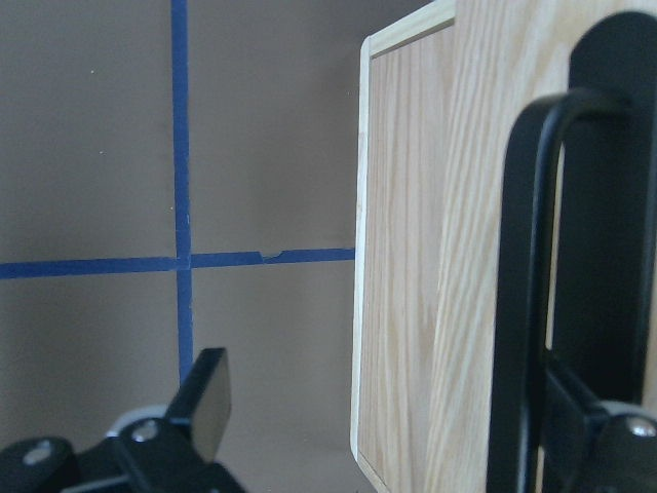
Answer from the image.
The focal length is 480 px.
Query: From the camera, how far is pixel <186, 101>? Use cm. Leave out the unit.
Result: 32.3
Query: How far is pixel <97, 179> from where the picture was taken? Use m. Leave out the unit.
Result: 0.311
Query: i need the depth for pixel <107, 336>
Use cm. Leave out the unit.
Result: 33.0
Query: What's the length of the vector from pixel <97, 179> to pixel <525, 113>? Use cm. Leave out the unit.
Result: 27.3
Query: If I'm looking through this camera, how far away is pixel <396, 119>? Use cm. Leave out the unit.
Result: 31.7
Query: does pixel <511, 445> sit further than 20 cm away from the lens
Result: no
